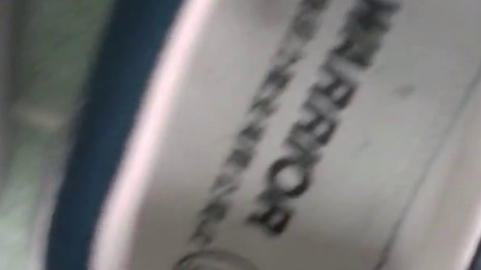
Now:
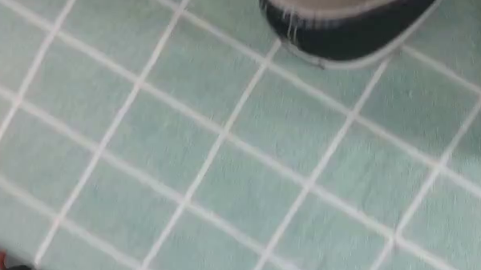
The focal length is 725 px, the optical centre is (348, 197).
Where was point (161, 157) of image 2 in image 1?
out of view
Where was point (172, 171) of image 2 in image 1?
out of view
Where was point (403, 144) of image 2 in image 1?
out of view
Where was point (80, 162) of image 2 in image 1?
out of view
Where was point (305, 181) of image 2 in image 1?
out of view
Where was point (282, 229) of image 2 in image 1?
out of view
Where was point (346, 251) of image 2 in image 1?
out of view
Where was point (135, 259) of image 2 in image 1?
out of view
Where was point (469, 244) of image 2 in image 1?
out of view
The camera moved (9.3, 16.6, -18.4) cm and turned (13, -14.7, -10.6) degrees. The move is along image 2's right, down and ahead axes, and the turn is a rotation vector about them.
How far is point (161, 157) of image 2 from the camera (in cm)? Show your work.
In image 1: out of view, so can't triangulate
Depth ≈ 33.4 cm
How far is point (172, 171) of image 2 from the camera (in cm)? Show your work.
In image 1: out of view, so can't triangulate
Depth ≈ 33.4 cm
